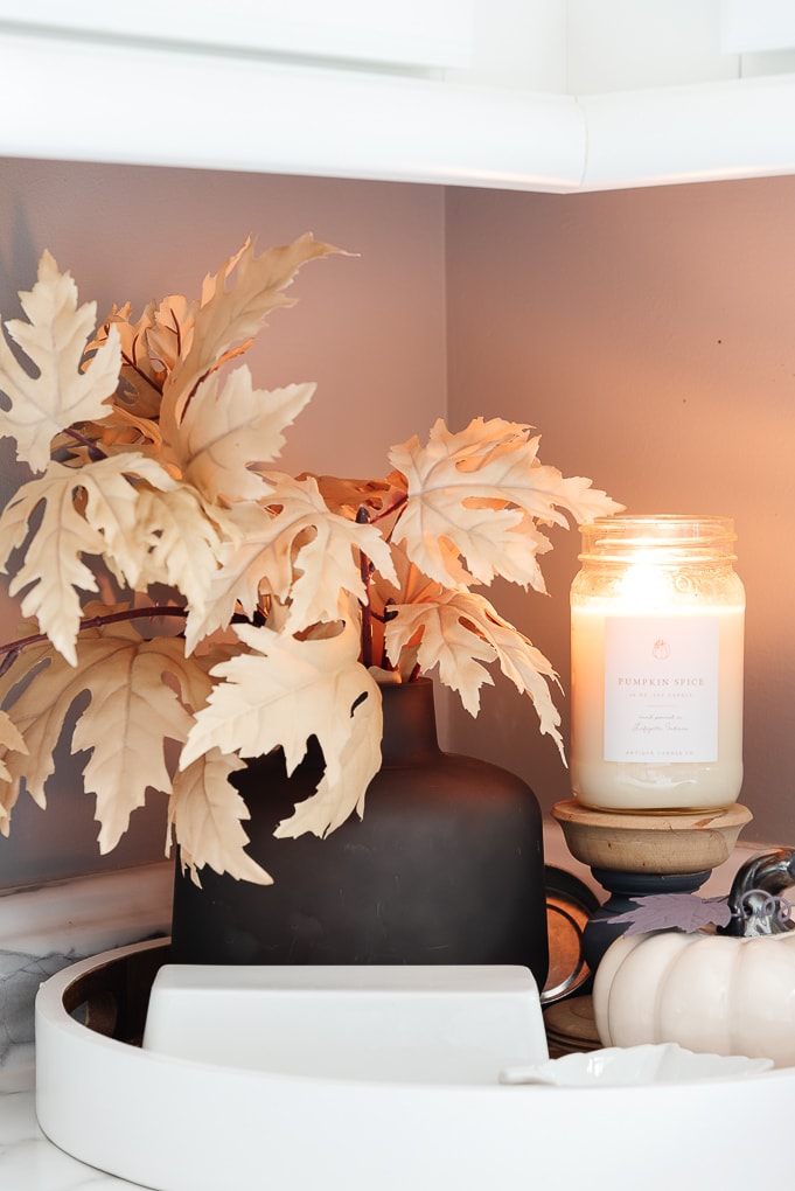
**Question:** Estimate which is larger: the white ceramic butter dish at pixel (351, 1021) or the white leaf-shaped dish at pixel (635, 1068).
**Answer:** white ceramic butter dish

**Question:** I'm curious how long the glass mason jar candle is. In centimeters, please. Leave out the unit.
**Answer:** 13.8

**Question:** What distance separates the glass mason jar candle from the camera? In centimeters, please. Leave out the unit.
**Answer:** 101.3

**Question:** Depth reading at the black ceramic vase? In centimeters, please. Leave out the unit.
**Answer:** 94.0

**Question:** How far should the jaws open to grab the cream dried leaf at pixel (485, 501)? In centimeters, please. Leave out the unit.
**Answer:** 9.2

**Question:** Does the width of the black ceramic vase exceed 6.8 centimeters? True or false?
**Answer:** true

